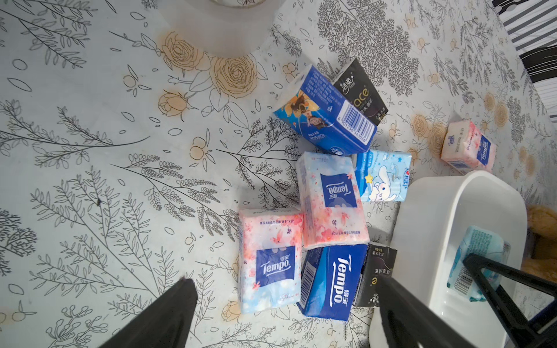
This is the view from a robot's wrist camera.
Moving left or right — which one takes the gripper away from the small black packet located at (x=352, y=83)?
left
Imagine someone sliding the corner pink packet located at (x=269, y=280) over to the rabbit packet located at (x=381, y=168). Right or left, in the image?
right
Tell me the move, in the camera's own directions (left/right, up/down, forward/back), that brings the barcode packet located at (x=312, y=106) to where the small black packet located at (x=352, y=83) is. Give it in cm. Count right and down and forward as positive.
[+4.5, -3.4, +4.2]
On the screen, to get to the corner pink packet located at (x=269, y=280), which vertical direction does the rabbit packet located at (x=381, y=168) need to take?
down
